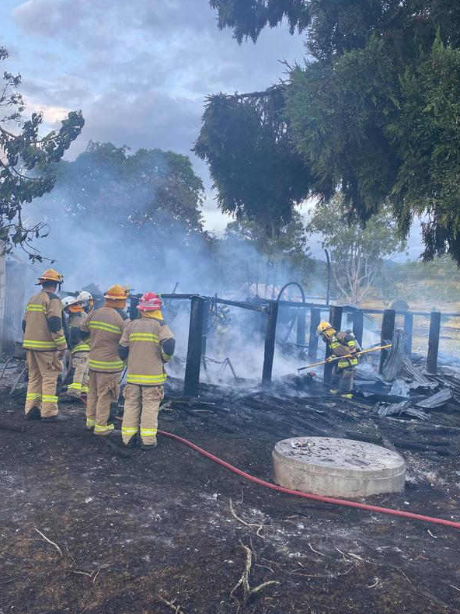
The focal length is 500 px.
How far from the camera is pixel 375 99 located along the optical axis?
5725mm

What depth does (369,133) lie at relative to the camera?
628 cm

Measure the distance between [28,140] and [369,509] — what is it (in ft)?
29.1

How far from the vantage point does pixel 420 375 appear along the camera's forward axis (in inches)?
503

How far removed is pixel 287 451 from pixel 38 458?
2.84m

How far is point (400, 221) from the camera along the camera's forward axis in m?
5.81

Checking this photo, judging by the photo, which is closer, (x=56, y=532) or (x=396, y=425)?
(x=56, y=532)

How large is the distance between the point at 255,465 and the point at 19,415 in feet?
12.7

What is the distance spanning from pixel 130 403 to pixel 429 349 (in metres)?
11.1

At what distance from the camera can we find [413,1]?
19.4 feet

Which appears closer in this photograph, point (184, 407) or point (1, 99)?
point (184, 407)

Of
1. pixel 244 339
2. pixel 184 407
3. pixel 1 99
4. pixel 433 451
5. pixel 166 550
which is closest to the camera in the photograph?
pixel 166 550

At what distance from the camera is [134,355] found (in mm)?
6293

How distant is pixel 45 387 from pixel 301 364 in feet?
32.9

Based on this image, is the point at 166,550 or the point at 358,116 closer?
the point at 166,550

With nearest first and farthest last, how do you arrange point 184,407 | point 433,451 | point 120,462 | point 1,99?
1. point 120,462
2. point 433,451
3. point 184,407
4. point 1,99

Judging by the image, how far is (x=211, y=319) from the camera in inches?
612

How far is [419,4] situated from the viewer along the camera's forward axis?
19.2ft

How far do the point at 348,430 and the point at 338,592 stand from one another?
5020 mm

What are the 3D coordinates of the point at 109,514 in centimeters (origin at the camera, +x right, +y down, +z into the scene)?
(-102, 177, 432)

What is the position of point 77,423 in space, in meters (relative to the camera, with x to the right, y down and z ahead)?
(-2.21, 1.69, 7.32)

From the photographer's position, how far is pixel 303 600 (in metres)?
3.11

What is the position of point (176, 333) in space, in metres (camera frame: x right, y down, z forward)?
(-2.00, 1.01, 18.92)
